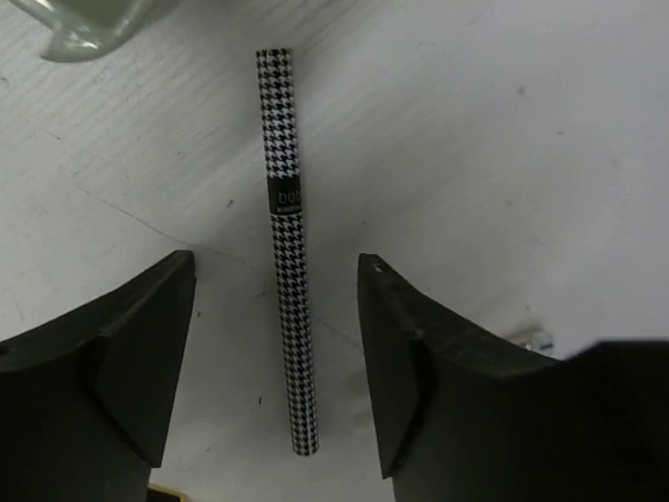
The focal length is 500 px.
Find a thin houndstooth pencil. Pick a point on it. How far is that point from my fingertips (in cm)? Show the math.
Where the fingertips would meet: pixel (273, 264), depth ≈ 14.9 cm
Thin houndstooth pencil: pixel (287, 267), depth ≈ 15.2 cm
Ahead = object depth - fingertip depth = 15.2 - 14.9 = 0.3 cm
Right of the fingertips ≈ 0.4 cm
Down from the fingertips ≈ 0.1 cm
Distance = √(ahead² + right² + down²) = √(0.3² + 0.4² + 0.1²) = 0.5 cm
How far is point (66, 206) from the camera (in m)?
0.147
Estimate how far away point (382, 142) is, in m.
0.147
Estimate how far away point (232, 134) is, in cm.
14.4
